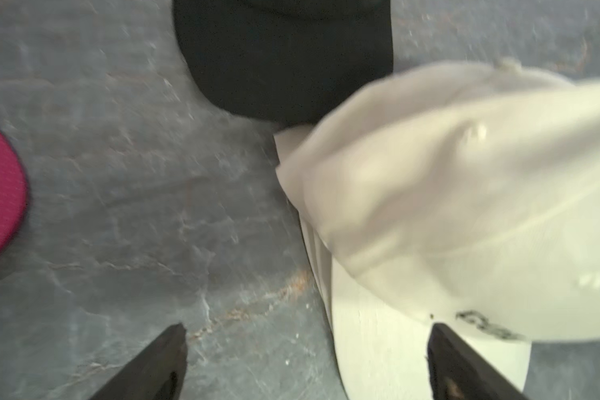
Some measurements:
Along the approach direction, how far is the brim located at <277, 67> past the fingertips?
About 15.0 centimeters.
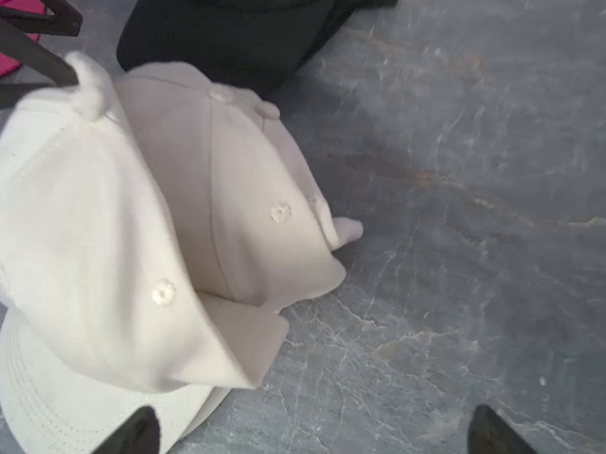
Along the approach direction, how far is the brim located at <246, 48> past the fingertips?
About 24.2 centimeters.
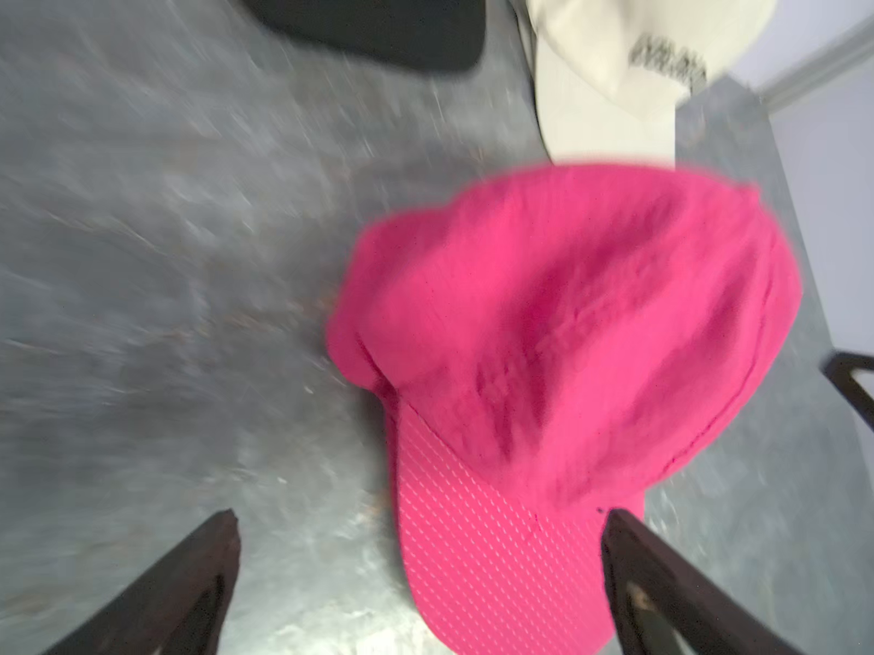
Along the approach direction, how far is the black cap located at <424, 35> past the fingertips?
About 21.2 centimeters.
